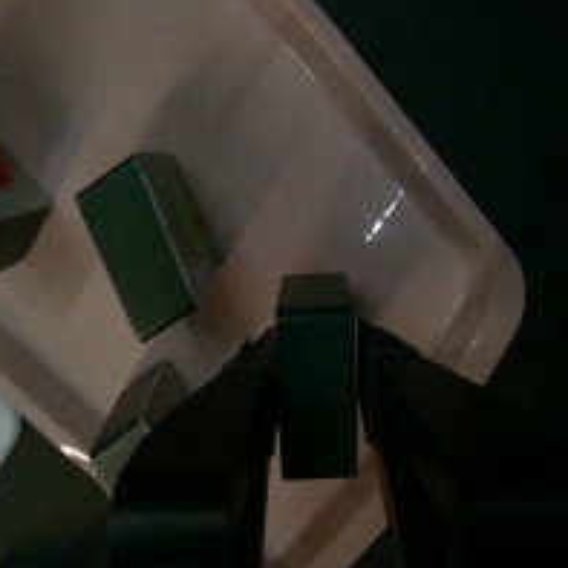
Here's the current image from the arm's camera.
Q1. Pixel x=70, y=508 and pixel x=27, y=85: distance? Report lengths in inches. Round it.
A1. 5 inches.

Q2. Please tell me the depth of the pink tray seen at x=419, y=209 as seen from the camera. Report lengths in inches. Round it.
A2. 6 inches.

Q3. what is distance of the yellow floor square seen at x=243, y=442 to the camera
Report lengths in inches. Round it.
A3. No yellow floor square visible.

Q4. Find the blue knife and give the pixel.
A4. No blue knife in this image.

